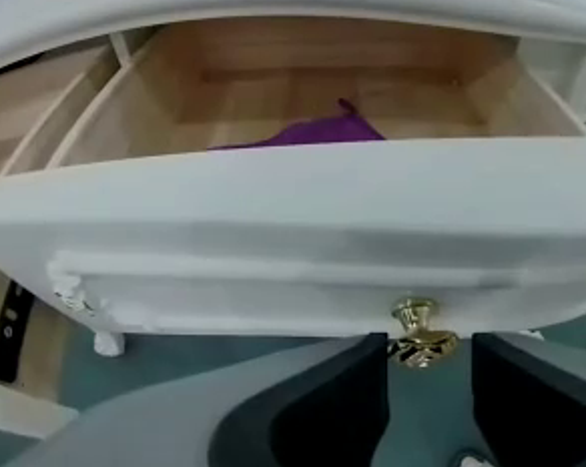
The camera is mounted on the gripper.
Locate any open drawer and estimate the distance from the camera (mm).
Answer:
[332, 207], 103 mm
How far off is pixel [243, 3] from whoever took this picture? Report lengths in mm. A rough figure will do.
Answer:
162 mm.
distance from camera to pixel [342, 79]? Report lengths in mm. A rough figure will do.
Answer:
307 mm.
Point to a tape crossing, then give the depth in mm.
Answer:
This photo doesn't show any tape crossing.
